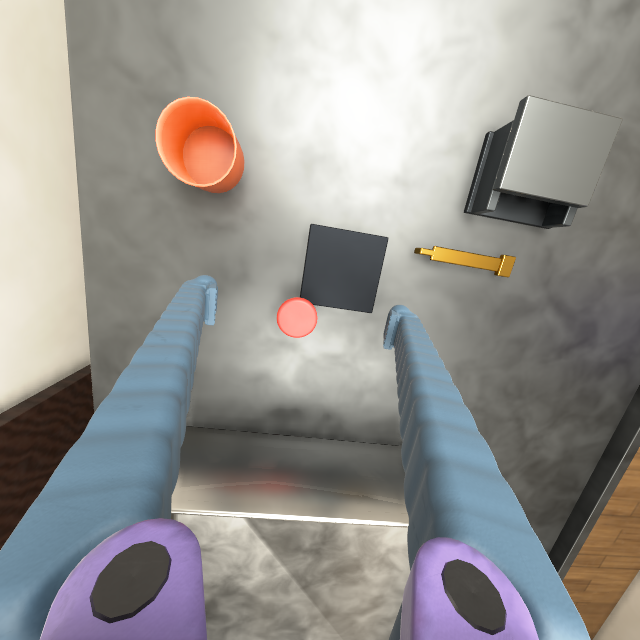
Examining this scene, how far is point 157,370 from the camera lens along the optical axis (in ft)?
0.325

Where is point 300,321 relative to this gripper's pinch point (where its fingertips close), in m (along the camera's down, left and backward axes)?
(0.013, 0.004, -0.002)

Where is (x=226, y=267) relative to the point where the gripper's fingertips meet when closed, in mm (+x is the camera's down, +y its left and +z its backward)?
(-56, 101, -32)

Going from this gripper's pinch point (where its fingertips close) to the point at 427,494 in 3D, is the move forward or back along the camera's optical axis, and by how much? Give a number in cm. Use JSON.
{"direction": "back", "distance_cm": 23.0}

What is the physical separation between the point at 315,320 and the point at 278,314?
0.043 metres

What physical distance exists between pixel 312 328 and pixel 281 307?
0.044 metres

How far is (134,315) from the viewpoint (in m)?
0.343

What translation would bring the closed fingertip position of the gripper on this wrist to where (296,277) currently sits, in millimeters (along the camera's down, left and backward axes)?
(-45, 13, -40)

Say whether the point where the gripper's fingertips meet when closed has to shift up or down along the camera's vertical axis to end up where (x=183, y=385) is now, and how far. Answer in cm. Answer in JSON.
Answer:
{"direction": "down", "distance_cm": 3.6}

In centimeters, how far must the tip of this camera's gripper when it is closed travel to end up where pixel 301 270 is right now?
6.6

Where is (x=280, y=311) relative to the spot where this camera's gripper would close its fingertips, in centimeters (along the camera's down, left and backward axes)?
(0.1, 2.7, 0.3)

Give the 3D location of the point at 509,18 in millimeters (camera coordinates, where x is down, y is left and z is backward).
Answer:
(-326, -205, -282)

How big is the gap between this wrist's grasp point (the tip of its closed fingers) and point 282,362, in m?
0.108

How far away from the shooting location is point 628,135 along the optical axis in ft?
1.053

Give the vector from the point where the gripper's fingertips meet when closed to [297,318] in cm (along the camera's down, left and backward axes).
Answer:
(0.9, 0.8, -0.1)

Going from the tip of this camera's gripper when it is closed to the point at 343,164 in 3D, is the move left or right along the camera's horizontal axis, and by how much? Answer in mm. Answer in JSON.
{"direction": "right", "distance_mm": 46}

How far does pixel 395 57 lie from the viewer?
0.285 meters

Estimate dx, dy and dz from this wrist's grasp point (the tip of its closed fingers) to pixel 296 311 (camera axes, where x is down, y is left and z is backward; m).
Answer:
(0.001, 0.009, 0.002)

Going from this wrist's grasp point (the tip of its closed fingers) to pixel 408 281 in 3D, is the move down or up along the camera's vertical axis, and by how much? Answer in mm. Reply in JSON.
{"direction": "up", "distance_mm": 41}

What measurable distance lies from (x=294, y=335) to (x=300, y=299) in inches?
1.71
